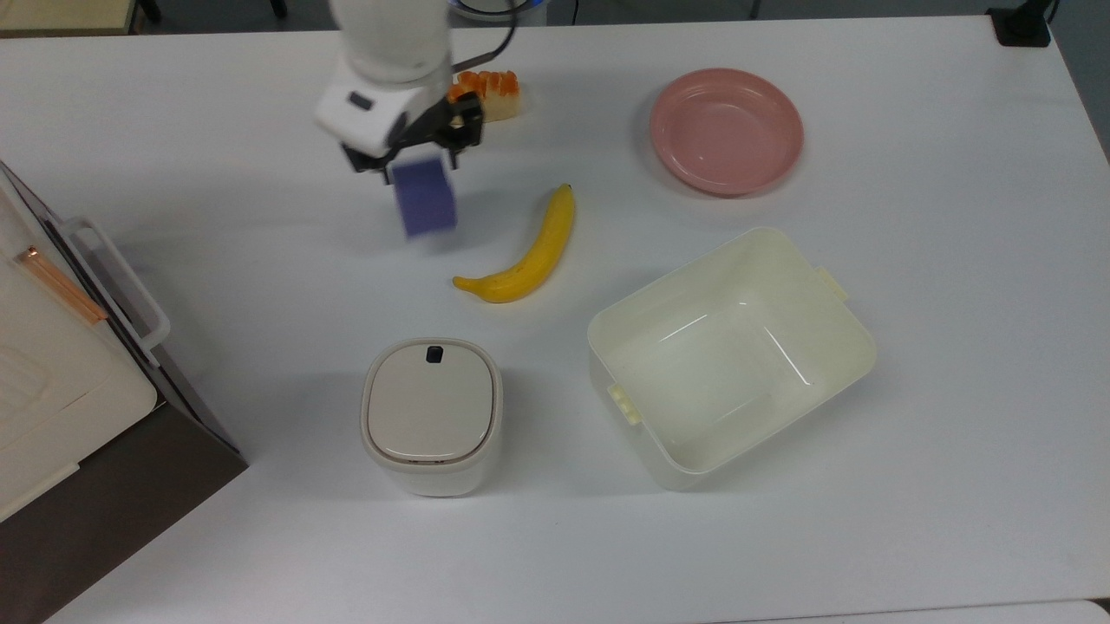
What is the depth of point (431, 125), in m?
0.705
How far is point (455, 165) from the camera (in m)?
0.839
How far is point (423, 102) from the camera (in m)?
0.646
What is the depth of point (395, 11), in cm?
53.8
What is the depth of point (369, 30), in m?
0.555
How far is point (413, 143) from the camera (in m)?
0.770
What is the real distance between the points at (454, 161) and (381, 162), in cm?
8.2
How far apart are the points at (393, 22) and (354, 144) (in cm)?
12.0
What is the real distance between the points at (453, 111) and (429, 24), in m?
0.182
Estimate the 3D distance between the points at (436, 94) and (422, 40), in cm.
8.1
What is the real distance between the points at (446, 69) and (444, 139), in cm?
13.2
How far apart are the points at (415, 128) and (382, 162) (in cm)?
10.1
